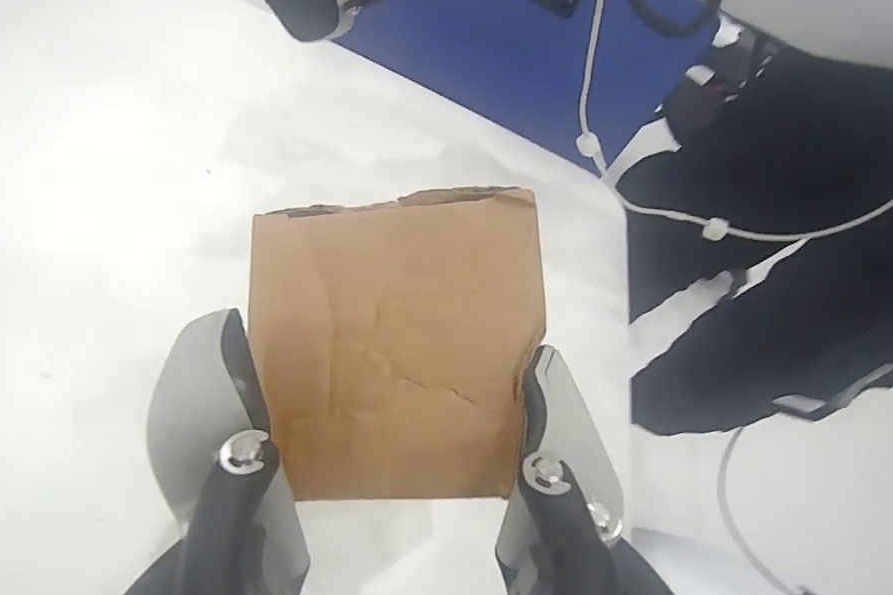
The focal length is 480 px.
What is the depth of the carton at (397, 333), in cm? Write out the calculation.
Physical size ≈ 8.0 cm
Edges: (390, 202), (406, 498)
Size in the image = √((406 − 390)² + (498 − 202)²) = 296 px
Depth = focal length × physical size ÷ size in the image = 480 × 8.0 ÷ 296 = 13.0 cm
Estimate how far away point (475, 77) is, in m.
0.496
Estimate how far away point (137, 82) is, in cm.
34.6
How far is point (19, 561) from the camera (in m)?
0.190
